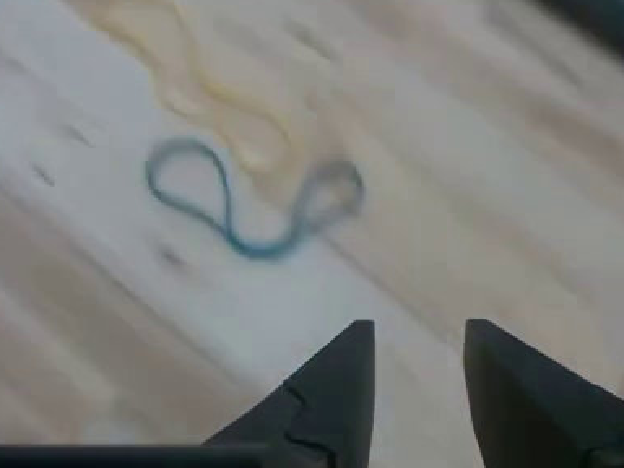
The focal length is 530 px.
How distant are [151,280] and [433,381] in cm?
14.2

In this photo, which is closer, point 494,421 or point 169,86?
point 494,421

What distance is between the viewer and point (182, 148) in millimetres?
289

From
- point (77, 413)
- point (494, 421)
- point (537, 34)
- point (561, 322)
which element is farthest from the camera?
point (537, 34)

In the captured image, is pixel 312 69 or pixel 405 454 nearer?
pixel 405 454

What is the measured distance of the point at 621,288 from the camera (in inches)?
10.82

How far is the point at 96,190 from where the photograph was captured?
0.904ft

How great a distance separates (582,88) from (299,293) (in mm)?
234

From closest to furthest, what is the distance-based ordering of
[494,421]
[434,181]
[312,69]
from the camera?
[494,421]
[434,181]
[312,69]

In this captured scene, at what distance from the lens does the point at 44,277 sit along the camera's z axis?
256 millimetres

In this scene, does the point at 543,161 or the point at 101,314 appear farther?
the point at 543,161

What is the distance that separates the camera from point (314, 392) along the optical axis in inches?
2.82

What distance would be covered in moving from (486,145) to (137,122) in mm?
197

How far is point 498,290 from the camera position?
0.882ft

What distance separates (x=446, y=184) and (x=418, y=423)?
131 millimetres

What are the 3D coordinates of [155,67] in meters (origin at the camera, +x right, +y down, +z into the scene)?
(-0.087, -0.093, 0.309)

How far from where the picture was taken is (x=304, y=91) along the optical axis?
0.311 metres

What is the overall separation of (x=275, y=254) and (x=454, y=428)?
120 mm

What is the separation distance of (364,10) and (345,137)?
3.91 inches

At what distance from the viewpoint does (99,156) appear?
28.3 centimetres

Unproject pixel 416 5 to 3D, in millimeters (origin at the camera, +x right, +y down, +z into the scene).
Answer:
(70, -151, 347)

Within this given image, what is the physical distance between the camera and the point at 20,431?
0.747 feet

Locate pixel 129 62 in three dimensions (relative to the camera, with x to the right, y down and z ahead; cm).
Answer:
(-10.1, -9.6, 30.9)
